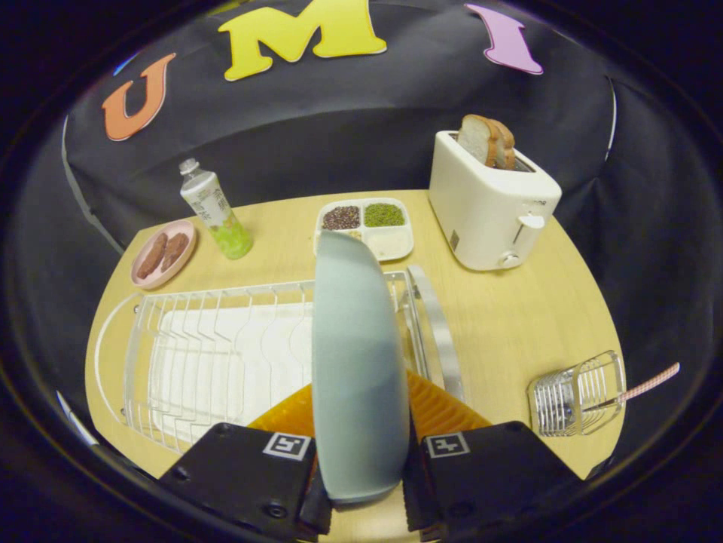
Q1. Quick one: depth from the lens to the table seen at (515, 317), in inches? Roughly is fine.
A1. 12 in

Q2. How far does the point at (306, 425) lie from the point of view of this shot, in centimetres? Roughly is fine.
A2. 8 cm

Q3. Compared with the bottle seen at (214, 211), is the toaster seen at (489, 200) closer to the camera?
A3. yes

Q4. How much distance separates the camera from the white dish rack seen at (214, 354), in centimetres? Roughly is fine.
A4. 29 cm

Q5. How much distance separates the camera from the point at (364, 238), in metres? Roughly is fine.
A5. 0.42 m

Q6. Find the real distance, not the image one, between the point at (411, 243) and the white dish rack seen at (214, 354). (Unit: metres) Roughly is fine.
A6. 0.38 m

